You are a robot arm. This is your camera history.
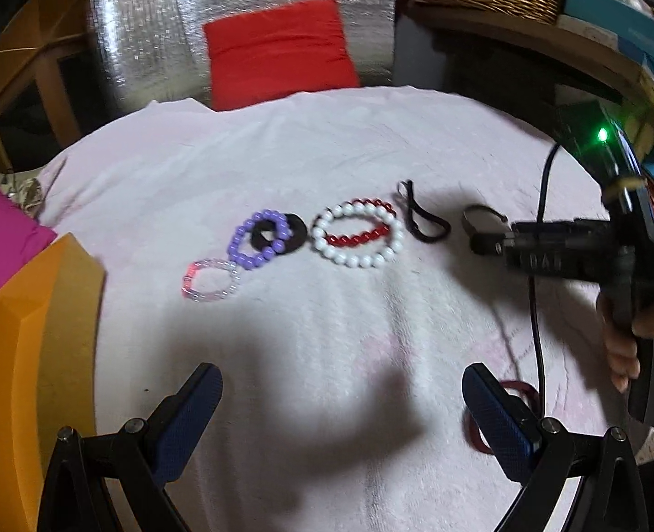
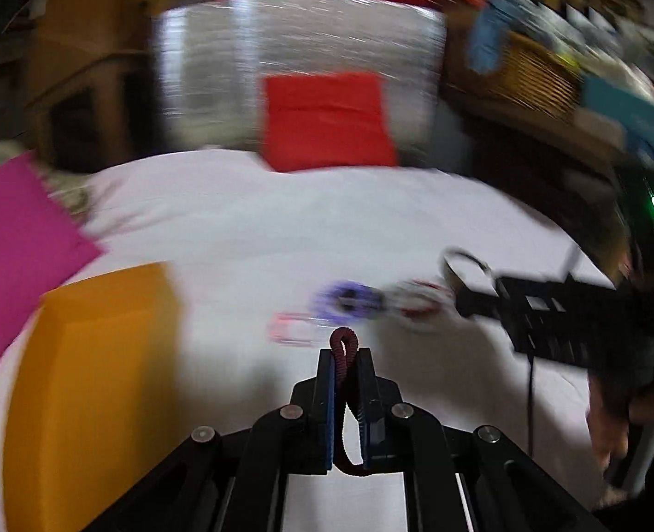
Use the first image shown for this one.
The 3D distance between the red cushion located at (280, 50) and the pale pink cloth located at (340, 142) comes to 51.8 centimetres.
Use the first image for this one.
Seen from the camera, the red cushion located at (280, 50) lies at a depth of 60.6 centimetres.
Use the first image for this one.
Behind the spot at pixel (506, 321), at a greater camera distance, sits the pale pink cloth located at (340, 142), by 18.1 centimetres.
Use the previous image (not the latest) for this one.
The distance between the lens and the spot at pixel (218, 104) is 61.5 centimetres.
